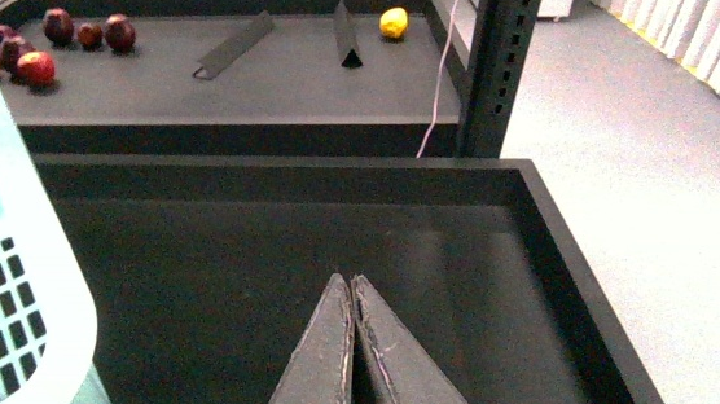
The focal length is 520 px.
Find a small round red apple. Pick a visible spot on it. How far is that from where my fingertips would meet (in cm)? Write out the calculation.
Where the fingertips would meet: pixel (346, 294), depth ≈ 10.0 cm
Small round red apple: pixel (36, 65), depth ≈ 110.1 cm
Ahead = object depth - fingertip depth = 110.1 - 10.0 = 100.1 cm
Right of the fingertips ≈ -58.6 cm
Down from the fingertips ≈ -26.6 cm
Distance = √(ahead² + right² + down²) = √(100.1² + (-58.6)² + (-26.6)²) = 119.0 cm
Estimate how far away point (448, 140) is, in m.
0.834
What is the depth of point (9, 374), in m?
0.340
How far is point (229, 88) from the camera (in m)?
1.102
